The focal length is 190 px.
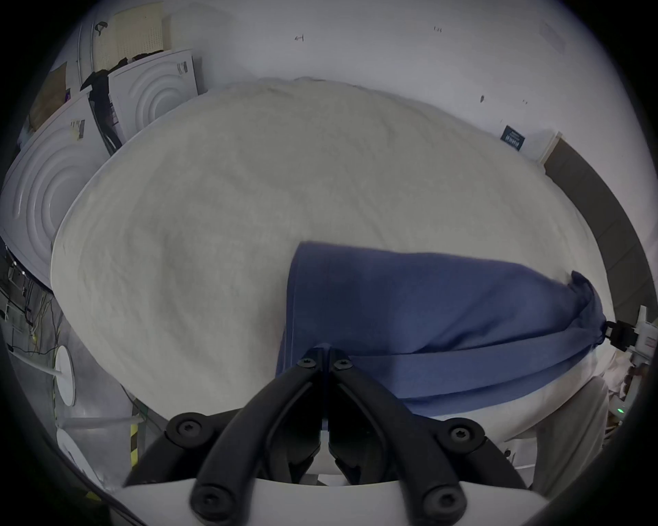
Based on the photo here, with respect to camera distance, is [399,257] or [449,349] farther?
[399,257]

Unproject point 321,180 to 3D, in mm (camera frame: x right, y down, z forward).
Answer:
(-8, -95, 209)

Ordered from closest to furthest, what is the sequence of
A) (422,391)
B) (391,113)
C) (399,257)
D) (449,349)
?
(422,391), (449,349), (399,257), (391,113)

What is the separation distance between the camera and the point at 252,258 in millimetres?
155

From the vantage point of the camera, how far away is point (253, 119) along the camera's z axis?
300 millimetres

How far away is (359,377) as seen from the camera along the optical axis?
7.6cm

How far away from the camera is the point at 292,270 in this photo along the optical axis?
152mm

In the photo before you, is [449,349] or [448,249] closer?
[449,349]

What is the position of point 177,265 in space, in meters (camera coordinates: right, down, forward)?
(-0.139, 0.002, 0.143)

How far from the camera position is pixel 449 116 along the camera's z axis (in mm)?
589

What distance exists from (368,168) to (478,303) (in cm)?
20.1

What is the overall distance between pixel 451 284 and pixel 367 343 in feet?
0.31

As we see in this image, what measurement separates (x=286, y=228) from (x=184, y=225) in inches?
4.43

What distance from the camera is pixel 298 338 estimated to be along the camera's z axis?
0.13 meters

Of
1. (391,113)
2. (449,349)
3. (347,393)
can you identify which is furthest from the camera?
(391,113)

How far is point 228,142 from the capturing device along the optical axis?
25.1cm

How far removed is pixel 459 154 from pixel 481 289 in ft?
1.11

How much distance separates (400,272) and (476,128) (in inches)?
41.22

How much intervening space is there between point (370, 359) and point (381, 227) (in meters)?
0.12

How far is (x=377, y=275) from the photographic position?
0.15m

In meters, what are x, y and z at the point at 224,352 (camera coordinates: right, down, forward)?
(-0.074, 0.063, 0.117)

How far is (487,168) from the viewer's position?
0.32m
